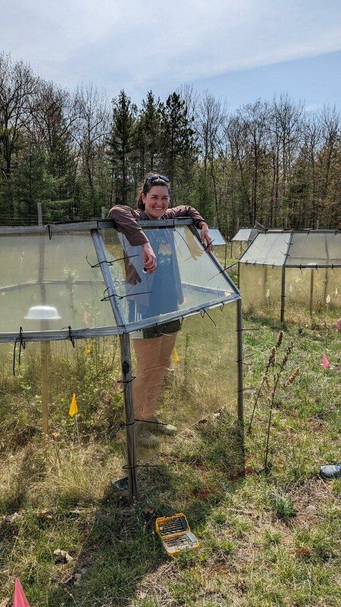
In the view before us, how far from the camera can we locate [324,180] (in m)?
29.9

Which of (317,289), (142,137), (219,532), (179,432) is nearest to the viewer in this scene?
(219,532)

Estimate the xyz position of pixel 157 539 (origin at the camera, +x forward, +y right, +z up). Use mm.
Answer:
(2594, -81, -1494)

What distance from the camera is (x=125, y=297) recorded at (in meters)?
2.89

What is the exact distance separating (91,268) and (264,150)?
36.9 metres

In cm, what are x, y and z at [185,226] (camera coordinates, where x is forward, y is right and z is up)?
(374, 14, 70)

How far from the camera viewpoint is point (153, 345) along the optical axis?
308 cm

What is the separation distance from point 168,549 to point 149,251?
6.23ft

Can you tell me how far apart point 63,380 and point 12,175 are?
849 inches

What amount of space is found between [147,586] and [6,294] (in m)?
2.18

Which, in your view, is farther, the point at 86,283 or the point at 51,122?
the point at 51,122

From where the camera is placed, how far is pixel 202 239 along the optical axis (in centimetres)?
367

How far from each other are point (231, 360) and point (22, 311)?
1981mm

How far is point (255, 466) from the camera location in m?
3.38

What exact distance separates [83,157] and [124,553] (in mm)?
36235

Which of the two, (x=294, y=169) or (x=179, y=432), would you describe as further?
(x=294, y=169)

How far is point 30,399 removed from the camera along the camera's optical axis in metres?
3.29

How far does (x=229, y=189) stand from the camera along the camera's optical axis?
35938 millimetres

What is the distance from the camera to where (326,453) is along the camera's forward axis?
3.55m

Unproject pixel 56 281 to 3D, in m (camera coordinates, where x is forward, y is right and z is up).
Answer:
(3.09, -0.86, 0.16)

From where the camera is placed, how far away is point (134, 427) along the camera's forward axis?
2.84m

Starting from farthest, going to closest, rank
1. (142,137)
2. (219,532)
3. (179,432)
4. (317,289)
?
1. (142,137)
2. (317,289)
3. (179,432)
4. (219,532)
